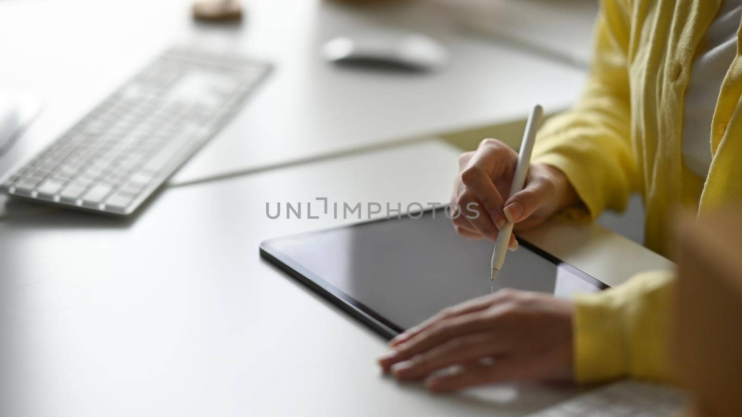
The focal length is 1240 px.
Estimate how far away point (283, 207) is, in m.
0.930
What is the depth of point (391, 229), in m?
0.888
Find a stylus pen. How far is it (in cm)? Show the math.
Location: (516, 186)
Endpoints: (493, 279), (537, 105)
Size in the image = sqrt((537 - 493)^2 + (279 - 105)^2) = 179 px
Actual size ≈ 13.0 cm
Depth = focal length * actual size / size in the image = 1240 * 13.0 / 179 = 90.1 cm
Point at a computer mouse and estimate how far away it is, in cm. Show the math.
Location: (388, 51)
Endpoints: (323, 48), (447, 54)
Size in the image = sqrt((447 - 323)^2 + (54 - 48)^2) = 124 px
Actual size ≈ 12.9 cm
Depth = focal length * actual size / size in the image = 1240 * 12.9 / 124 = 129.0 cm
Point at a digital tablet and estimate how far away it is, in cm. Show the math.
Location: (415, 268)
Endpoints: (260, 253), (604, 285)
Size in the image = sqrt((604 - 260)^2 + (285 - 253)^2) = 345 px
Actual size ≈ 23.1 cm
Depth = focal length * actual size / size in the image = 1240 * 23.1 / 345 = 83.0 cm
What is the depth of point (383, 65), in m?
1.279
